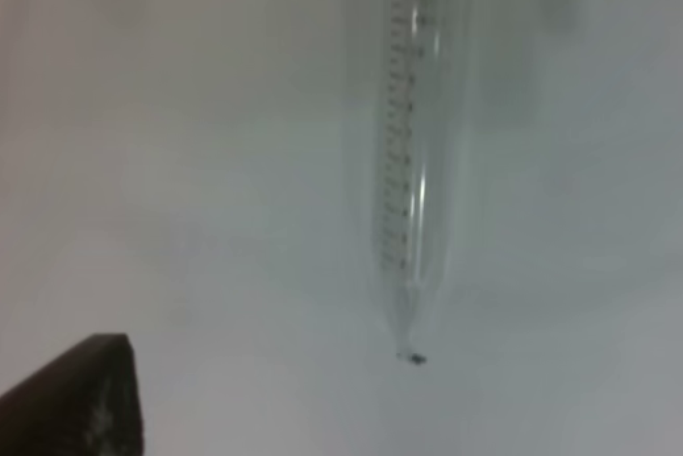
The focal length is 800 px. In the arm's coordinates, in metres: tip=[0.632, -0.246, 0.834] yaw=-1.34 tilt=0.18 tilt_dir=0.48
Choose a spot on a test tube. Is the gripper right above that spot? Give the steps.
Test tube: pixel (419, 132)
Where the gripper would land: (427, 225)
Gap right in the image ≈ -0.004 m
Gap up in the image ≈ 0.024 m
Image right, in the arm's axes = (cos(yaw), sin(yaw)) = (cos(-1.34), sin(-1.34)) = (0.229, -0.973)
Image up, in the arm's axes = (-sin(yaw), cos(yaw)) = (0.973, 0.229)
Move = gap right · image right + gap up · image up = -0.004 · (0.229, -0.973) + 0.024 · (0.973, 0.229) = (0.022, 0.009) m
Target = tip + move = (0.632, -0.246) + (0.022, 0.009) = (0.654, -0.237) m
Length of the move = √(0.022² + 0.009²) = 0.024 m
Lined up (within 0.02 m)? 0.024 ≥ 0.02, so no
